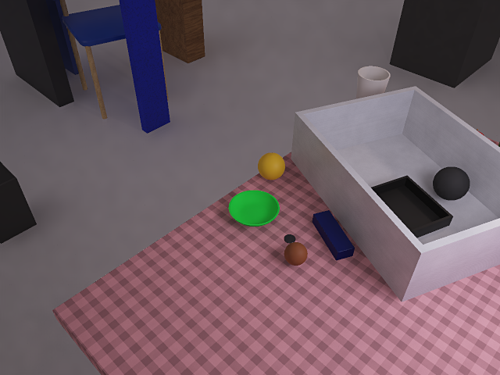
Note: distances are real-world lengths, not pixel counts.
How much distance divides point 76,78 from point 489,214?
2697mm

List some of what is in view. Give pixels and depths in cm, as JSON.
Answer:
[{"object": "ball", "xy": [295, 254], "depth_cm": 74.4}]

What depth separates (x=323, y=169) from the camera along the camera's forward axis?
0.857 m

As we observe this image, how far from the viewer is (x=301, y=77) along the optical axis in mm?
2949

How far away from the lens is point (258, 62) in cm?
310.3

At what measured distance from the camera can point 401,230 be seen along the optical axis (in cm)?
66.9

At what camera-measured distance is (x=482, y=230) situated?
0.671 metres

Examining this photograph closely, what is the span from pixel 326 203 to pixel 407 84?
2.297 meters

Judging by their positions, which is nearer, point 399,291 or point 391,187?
point 399,291

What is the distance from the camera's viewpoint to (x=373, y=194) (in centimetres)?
72.8

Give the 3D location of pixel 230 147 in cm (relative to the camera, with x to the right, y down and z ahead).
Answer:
(-10.1, -21.2, 236.6)

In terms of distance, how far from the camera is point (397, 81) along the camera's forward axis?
2.924 metres

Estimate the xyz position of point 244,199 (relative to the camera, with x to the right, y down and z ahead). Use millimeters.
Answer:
(-11, 24, 877)

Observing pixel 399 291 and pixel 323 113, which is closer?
pixel 399 291

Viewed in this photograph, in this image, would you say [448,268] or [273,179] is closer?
[448,268]

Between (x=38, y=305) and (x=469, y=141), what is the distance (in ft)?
4.942

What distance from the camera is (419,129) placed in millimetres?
1006

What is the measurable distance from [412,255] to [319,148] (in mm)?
283
